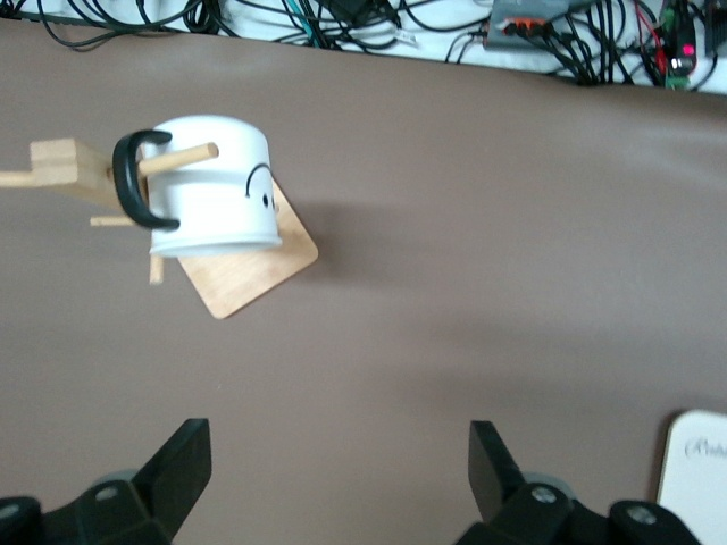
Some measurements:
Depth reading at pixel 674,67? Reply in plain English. The range from the camera to pixel 674,67 is 55.8 centimeters.
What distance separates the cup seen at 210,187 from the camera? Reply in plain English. In this image, the depth of the cup seen at 210,187 is roughly 29.2 centimeters.
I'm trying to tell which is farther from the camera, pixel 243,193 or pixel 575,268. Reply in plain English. Ranking pixel 243,193 and pixel 575,268 by depth, the farther comes out as pixel 575,268.
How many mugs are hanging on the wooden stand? Just one
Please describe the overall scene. A white mug with a black handle hangs from a wooden stand with a square base on a plain brownish-grey surface. Two black gripper fingers reach in from the bottom, and part of a white object with rounded corners shows at the lower right. Along the top edge is a tangle of cables and some electronic parts.
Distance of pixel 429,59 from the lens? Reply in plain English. The picture puts pixel 429,59 at a depth of 59.5 centimeters.
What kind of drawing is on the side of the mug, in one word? Face
